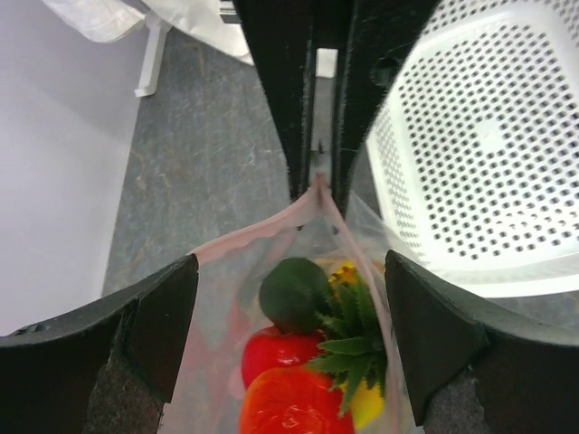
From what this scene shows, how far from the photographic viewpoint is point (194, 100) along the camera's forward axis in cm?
65.3

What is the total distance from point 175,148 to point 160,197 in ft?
0.306

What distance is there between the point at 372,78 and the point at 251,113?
19.86 inches

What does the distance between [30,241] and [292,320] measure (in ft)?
1.698

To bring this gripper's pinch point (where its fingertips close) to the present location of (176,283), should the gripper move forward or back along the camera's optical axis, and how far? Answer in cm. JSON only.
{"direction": "back", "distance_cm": 2.7}

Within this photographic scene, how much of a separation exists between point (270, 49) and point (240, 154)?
484mm

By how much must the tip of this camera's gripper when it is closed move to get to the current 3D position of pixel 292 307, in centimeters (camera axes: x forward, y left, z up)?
(11.3, 0.0, -4.8)

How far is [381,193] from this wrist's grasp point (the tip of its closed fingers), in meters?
0.230

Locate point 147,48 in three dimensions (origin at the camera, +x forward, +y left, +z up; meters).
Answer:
(0.736, 0.308, 0.357)

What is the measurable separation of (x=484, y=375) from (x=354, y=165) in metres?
0.080

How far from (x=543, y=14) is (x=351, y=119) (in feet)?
1.430

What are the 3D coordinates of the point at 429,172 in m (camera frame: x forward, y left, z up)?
(0.422, -0.161, 0.055)

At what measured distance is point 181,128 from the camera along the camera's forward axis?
65.1 centimetres

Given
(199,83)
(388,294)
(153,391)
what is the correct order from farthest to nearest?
(199,83), (388,294), (153,391)

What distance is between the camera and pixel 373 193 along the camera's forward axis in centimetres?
45.2

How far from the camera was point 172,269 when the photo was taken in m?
0.124

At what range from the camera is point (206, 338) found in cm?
51.5

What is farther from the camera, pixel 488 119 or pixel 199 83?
pixel 199 83

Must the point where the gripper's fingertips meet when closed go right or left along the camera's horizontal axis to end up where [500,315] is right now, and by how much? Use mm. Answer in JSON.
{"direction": "right", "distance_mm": 54}

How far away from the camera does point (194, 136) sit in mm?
629

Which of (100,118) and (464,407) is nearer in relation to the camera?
(464,407)

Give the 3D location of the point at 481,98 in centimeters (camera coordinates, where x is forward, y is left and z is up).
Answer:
(41.5, -22.1, 14.2)

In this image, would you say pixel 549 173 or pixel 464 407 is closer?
pixel 464 407

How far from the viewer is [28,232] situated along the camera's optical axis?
56.0 centimetres

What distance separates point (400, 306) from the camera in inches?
5.17

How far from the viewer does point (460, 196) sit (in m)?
0.398

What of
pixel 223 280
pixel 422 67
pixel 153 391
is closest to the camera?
pixel 153 391
